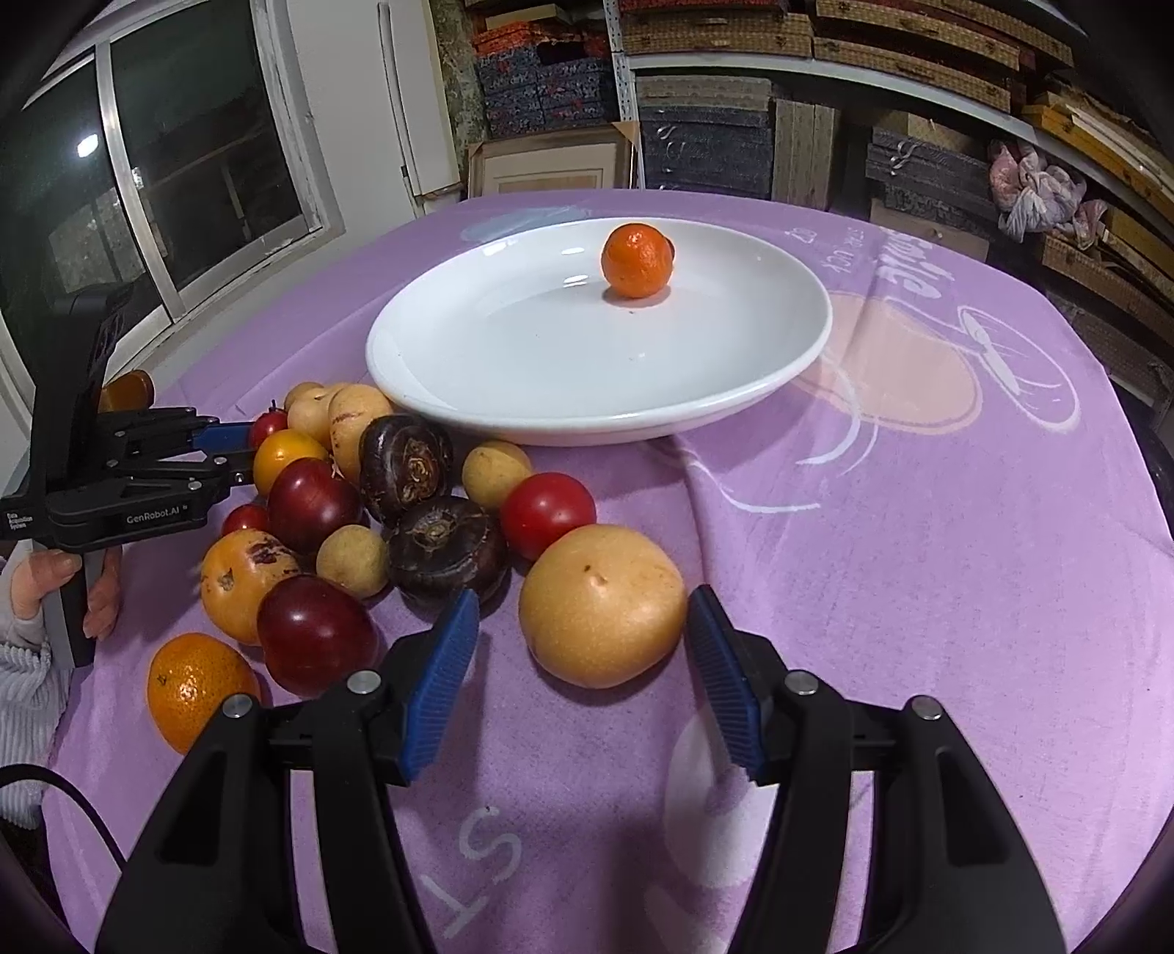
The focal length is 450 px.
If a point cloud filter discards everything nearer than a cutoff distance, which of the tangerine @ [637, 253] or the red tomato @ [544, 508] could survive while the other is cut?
the tangerine

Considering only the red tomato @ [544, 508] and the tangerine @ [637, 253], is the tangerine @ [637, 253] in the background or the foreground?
the background

